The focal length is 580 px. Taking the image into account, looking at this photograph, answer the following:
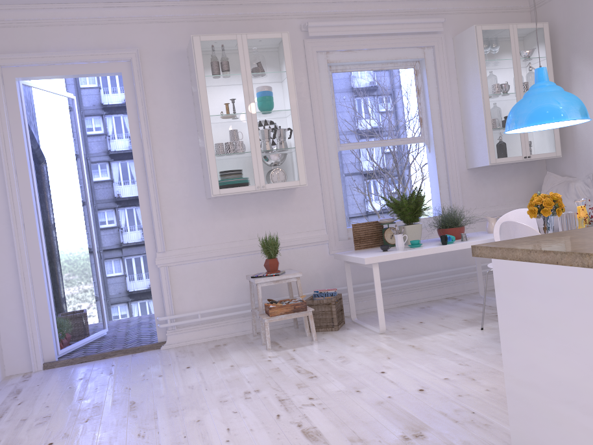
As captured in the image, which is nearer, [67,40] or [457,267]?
[67,40]

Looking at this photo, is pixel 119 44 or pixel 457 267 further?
pixel 457 267

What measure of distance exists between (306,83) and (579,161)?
275 cm

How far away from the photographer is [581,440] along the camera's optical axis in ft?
5.90

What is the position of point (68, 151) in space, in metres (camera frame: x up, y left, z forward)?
(0.68, 2.18, 5.56)

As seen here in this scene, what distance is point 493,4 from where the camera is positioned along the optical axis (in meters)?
5.83

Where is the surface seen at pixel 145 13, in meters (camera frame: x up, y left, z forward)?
(1.78, 1.29, 4.94)

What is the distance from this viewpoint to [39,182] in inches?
199

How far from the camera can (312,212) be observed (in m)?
5.35

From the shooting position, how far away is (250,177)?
4791mm

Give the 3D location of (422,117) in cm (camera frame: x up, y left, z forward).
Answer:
(106, -127, 578)

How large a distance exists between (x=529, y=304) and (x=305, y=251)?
3.44 m

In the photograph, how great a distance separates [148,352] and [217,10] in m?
3.02

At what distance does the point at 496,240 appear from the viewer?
4503 millimetres

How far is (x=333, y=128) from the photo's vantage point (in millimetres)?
5438

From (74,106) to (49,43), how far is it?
41.1 inches

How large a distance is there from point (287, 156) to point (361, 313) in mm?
1648

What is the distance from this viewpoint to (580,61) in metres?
5.39

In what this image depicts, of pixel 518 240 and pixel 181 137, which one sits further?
pixel 181 137

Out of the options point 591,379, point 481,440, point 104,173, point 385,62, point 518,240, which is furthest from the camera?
point 104,173

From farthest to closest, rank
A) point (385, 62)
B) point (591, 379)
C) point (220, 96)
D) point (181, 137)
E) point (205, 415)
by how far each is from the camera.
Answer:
point (385, 62), point (181, 137), point (220, 96), point (205, 415), point (591, 379)

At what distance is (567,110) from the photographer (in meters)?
3.70

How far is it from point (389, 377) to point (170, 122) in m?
2.91
